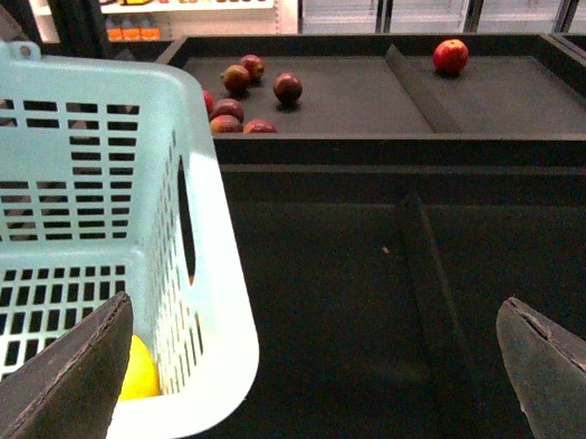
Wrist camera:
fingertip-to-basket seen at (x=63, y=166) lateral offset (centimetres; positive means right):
-18.7
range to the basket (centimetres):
36.7
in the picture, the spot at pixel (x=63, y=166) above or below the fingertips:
above
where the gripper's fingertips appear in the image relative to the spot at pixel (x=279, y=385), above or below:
above
